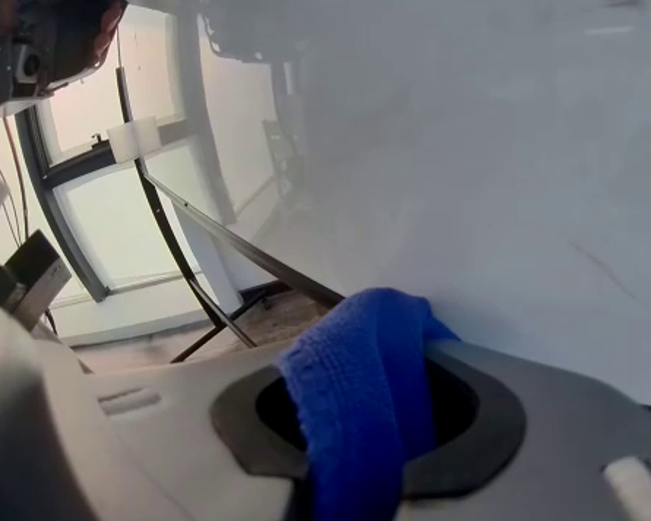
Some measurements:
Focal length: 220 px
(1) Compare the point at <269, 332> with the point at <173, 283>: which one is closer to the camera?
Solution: point at <269, 332>
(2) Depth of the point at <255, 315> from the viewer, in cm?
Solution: 120.0
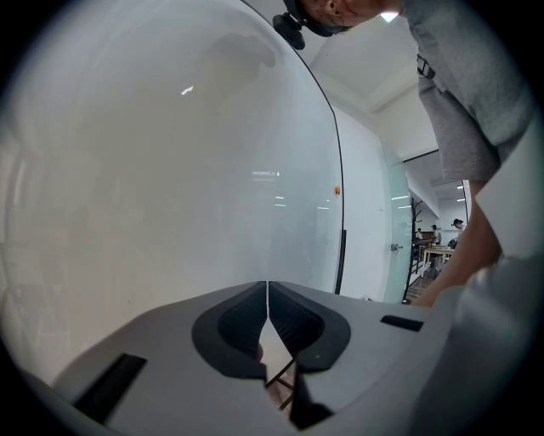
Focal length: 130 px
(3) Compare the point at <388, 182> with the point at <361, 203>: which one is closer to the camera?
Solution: point at <361, 203>
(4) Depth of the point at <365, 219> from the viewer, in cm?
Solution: 102.1
